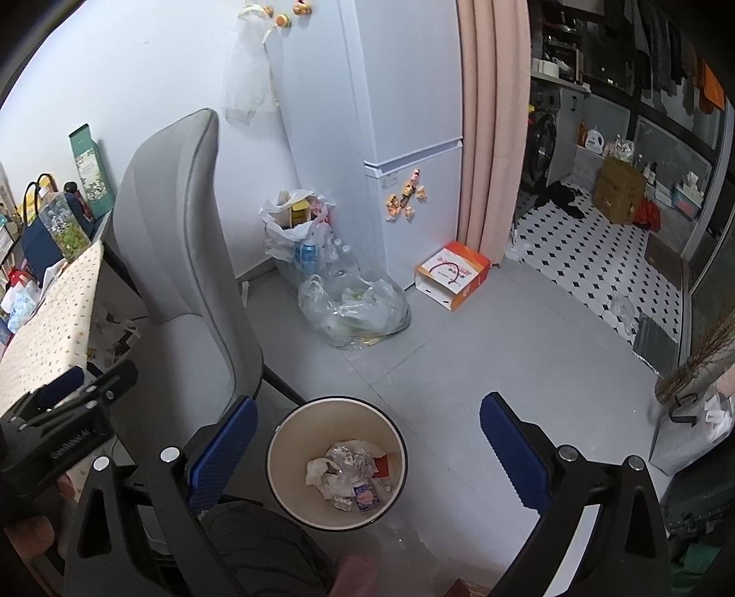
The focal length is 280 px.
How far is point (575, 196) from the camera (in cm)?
168.2
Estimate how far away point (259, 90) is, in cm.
75.2
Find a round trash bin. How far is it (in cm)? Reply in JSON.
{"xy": [320, 424], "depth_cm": 55.0}
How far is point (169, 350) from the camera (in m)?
0.58
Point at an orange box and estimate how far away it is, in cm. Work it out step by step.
Pixel: (453, 274)
Edge pixels: (429, 259), (476, 289)
Size in the image = sqrt((476 - 429)^2 + (289 - 259)^2) = 56 px
True size: about 23.2 cm
Distance = focal length * true size / size in the image = 280 * 23.2 / 56 = 116.0 cm
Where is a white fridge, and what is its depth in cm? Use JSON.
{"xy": [368, 75], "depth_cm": 51.4}
